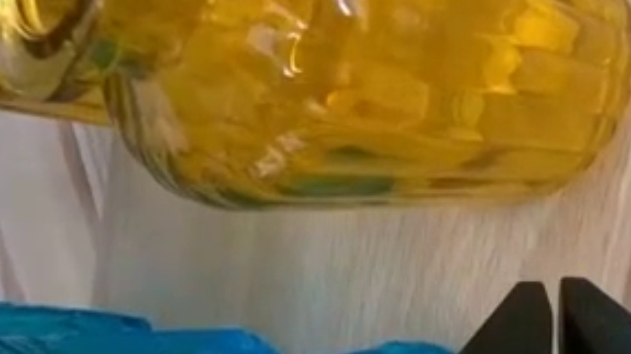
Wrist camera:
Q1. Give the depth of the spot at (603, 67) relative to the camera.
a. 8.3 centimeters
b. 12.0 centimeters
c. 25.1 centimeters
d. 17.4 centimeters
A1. b

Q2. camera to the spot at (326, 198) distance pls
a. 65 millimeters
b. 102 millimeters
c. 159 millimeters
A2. b

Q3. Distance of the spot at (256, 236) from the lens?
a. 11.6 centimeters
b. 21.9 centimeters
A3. b

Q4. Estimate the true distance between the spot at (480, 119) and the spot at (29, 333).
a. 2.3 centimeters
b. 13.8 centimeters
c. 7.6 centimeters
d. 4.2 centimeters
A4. b

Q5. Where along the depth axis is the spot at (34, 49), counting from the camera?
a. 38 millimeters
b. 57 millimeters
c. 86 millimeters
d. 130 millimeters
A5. c

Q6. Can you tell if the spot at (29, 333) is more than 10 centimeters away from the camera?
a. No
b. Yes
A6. b

